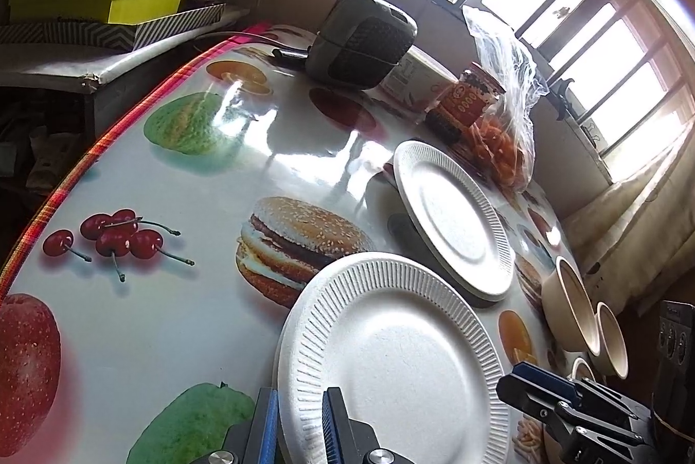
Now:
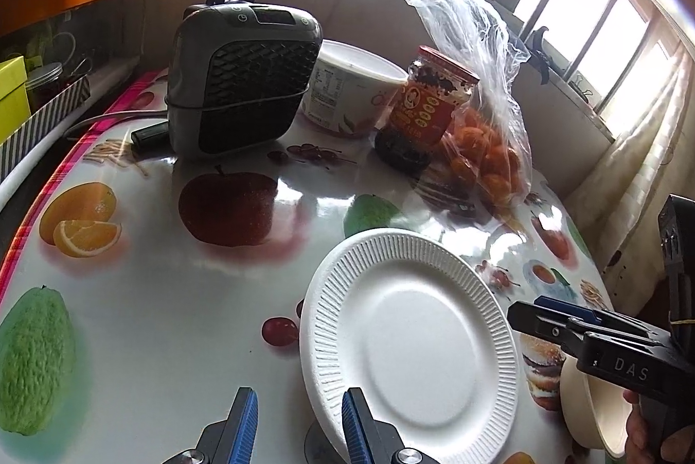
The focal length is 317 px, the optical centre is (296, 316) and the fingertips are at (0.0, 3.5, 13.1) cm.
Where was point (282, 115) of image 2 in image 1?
[377, 74]
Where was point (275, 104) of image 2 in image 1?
[379, 64]
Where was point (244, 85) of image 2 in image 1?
[369, 44]
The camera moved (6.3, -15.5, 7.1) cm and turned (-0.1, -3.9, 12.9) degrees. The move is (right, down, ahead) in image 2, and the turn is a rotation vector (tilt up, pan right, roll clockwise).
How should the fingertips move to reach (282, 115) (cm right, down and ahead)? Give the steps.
Match in image 1: (377, 74)
Lens distortion: too large to triangulate
Depth ≈ 22.4 cm
Right of the camera ≈ -1.2 cm
Down from the camera ≈ -16.6 cm
Offset = (right, down, depth) − fingertips = (-1.2, -16.6, 22.4) − (0.0, 3.5, 13.1) = (-1.2, -20.1, 9.3) cm
Would closing now pinch that exact spot? no
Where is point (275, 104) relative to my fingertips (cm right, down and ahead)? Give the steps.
Match in image 1: (379, 64)
Lens distortion: too large to triangulate
Depth ≈ 20.6 cm
Right of the camera ≈ -1.7 cm
Down from the camera ≈ -16.5 cm
Offset = (right, down, depth) − fingertips = (-1.7, -16.5, 20.6) − (0.0, 3.5, 13.1) = (-1.7, -20.0, 7.5) cm
Would closing now pinch that exact spot? no
